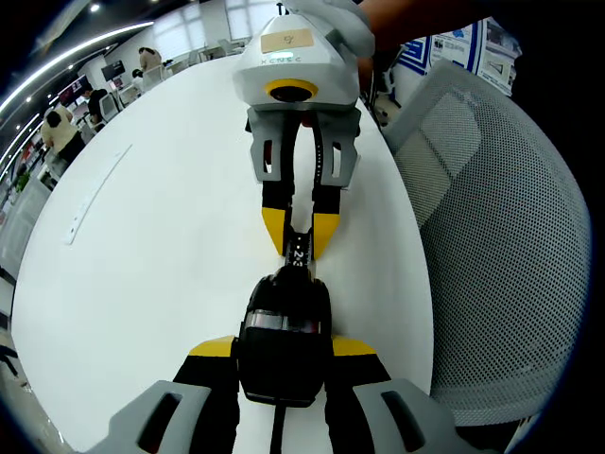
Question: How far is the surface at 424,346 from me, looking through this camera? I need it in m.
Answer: 0.142 m

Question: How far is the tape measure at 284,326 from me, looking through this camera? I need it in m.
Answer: 0.083 m

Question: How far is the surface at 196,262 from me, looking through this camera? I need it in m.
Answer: 0.194 m

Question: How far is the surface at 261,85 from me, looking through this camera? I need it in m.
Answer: 0.087 m

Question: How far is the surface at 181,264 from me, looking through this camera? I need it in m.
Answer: 0.193 m

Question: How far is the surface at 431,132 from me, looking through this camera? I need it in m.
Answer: 0.221 m

